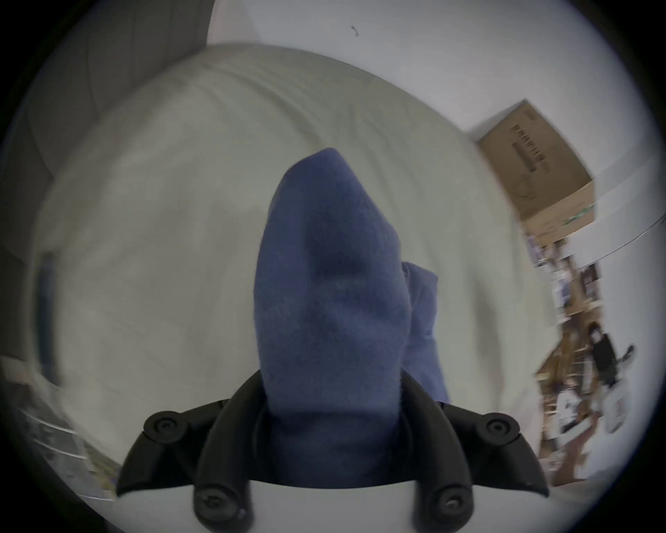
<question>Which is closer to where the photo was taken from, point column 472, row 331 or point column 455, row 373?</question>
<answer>Going with point column 455, row 373.</answer>
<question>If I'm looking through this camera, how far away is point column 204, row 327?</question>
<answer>The camera is 14.0 cm from point column 204, row 327.</answer>
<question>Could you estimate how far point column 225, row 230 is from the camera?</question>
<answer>Close to 17.3 cm.</answer>
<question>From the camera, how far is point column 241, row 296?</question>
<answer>It's roughly 16.1 cm from the lens.</answer>
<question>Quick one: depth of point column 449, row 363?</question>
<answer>About 21.6 cm from the camera.</answer>
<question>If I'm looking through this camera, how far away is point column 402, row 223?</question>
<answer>Its depth is about 26.6 cm.</answer>
